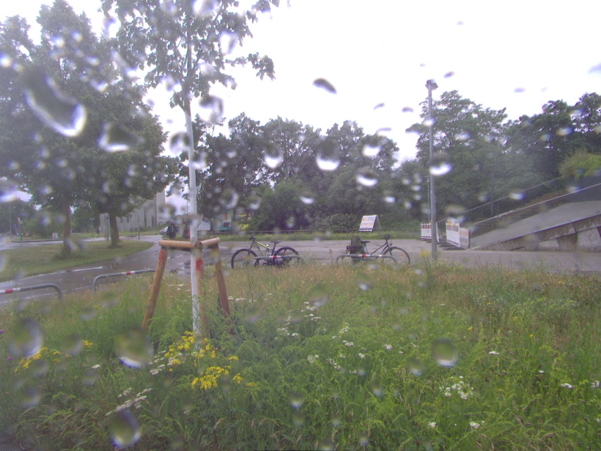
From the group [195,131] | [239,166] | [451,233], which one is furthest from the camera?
[239,166]

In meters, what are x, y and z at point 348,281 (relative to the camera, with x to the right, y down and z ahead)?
(0.84, 0.95, 6.55)

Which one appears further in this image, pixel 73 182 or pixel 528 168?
pixel 528 168

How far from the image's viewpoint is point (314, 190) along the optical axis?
4966 centimetres

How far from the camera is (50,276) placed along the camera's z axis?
1108cm

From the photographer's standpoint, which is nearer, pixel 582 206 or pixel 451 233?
pixel 582 206

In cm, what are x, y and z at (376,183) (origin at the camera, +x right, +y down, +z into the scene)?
(906, -478, 4412)

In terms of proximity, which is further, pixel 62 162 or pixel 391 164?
pixel 391 164

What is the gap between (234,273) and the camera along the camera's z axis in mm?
8695

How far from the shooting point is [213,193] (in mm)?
48177

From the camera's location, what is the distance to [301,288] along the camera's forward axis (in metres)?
6.33

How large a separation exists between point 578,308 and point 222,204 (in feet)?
151

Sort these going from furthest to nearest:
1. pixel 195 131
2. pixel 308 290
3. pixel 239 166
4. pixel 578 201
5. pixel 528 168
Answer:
1. pixel 239 166
2. pixel 528 168
3. pixel 578 201
4. pixel 308 290
5. pixel 195 131

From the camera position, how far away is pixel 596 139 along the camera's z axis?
3729 cm

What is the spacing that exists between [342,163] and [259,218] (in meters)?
17.1

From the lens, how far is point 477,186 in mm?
38356

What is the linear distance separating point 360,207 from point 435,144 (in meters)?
36.2

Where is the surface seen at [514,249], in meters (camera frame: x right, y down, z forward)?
(8.28, 0.90, 14.53)

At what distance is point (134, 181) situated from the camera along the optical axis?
2408cm

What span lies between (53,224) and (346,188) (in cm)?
5119

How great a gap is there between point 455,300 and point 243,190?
45273 millimetres

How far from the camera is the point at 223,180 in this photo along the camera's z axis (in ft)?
174

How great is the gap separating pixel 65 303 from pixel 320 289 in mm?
4217
